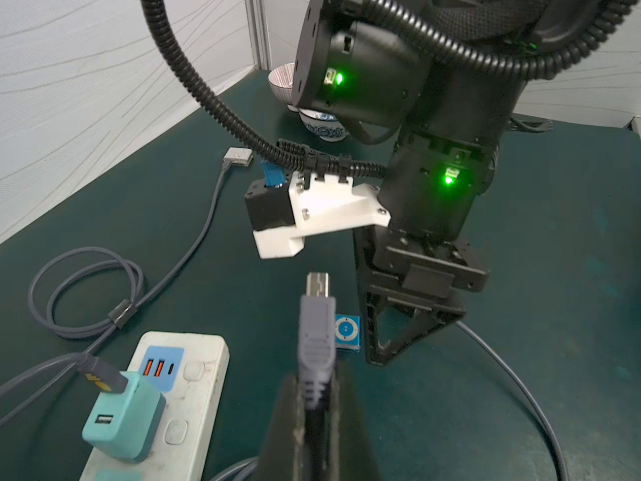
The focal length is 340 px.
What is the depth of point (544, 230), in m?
0.401
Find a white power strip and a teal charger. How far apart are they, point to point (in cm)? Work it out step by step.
White power strip: at (168, 473), depth ≈ 23.2 cm
Teal charger: at (124, 418), depth ≈ 21.7 cm
Gap across the image ≈ 4.9 cm
Depth gap = 23.2 - 21.7 = 1.5 cm
Total distance = sqrt(gap across the image^2 + depth gap^2) = sqrt(4.9^2 + 1.5^2) = 5.1 cm
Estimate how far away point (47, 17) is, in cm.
44.8
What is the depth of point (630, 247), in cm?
37.6
